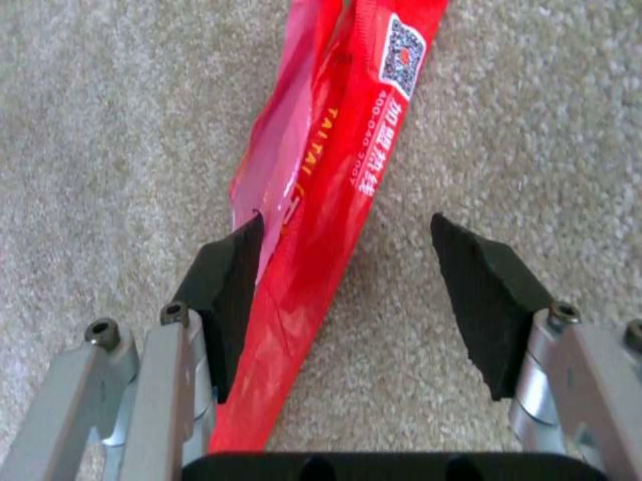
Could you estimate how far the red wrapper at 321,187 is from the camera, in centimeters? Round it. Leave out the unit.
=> 13
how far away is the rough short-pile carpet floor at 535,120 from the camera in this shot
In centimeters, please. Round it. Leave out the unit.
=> 13
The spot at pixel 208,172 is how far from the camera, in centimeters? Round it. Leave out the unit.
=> 19
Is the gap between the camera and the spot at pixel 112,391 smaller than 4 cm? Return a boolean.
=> False
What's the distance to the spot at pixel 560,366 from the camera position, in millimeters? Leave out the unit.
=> 70
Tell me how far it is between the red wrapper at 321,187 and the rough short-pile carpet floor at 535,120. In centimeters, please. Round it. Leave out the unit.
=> 9
